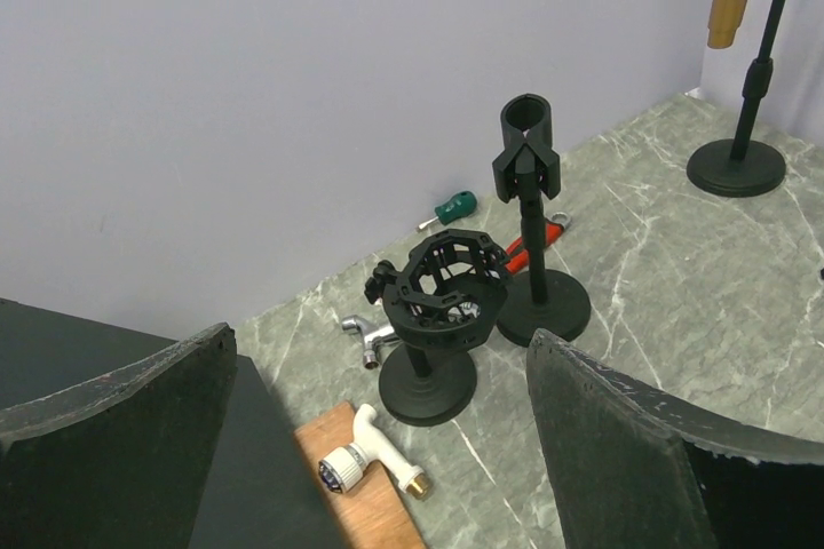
In the image, the cage-shaped holder located at x=468, y=277 is, relative to the white tap fitting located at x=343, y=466, on the right.
In image terms, the vertical direction the cage-shaped holder located at x=468, y=277 must move to reach the white tap fitting is down.
